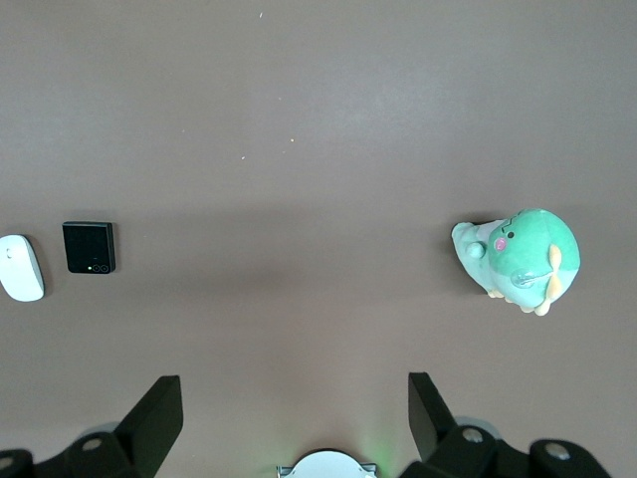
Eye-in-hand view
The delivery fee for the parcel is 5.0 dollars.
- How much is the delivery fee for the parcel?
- The delivery fee is 5.0 dollars.
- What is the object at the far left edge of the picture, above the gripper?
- It is a computer mouse.
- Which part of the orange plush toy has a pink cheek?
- The plush toy is not orange but mint green, and the pink cheek is on its face.
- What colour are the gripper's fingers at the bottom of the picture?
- The gripper's fingers are black.
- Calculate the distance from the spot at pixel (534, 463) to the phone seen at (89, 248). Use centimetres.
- 66.8 cm
